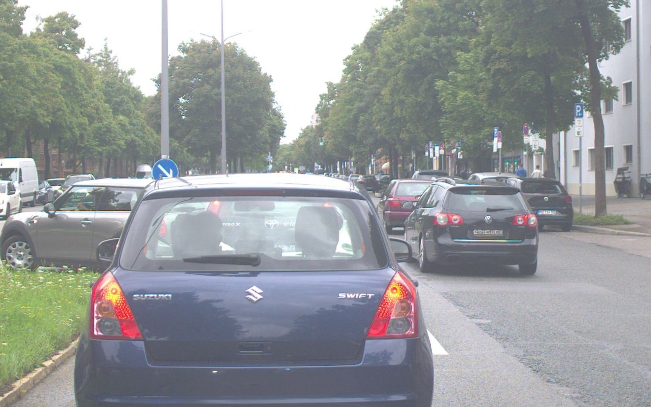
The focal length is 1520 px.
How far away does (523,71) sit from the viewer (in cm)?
4839

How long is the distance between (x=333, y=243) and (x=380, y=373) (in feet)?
2.47

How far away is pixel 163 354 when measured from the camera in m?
6.77

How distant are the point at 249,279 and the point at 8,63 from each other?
59.9 m

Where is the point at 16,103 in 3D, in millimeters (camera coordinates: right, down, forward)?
(-15959, -5114, 78239)

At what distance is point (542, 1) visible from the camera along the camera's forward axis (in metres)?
40.1

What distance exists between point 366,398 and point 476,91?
53657 millimetres

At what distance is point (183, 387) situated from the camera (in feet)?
22.1

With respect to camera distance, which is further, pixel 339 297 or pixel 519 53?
pixel 519 53

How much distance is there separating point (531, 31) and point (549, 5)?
2886 millimetres

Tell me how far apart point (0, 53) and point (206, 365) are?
203 ft

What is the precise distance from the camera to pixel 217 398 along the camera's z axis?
675cm

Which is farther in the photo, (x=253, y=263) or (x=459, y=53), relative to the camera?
(x=459, y=53)

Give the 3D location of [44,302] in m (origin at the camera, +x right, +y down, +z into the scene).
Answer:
(-2.50, 0.88, 13.49)

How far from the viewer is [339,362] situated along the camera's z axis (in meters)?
6.75

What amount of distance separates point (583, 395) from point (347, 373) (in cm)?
410

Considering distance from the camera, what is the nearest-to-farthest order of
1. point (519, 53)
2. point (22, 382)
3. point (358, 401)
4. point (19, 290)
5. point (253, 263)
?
point (358, 401) → point (253, 263) → point (22, 382) → point (19, 290) → point (519, 53)

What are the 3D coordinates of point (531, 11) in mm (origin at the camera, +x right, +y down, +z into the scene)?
(5509, -5120, 40789)

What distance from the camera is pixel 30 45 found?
7684 cm

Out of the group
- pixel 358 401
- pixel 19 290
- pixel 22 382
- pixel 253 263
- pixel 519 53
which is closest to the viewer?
pixel 358 401

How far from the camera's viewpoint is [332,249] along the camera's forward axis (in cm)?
711

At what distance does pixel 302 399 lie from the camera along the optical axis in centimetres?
658

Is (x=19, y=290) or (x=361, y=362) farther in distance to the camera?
(x=19, y=290)
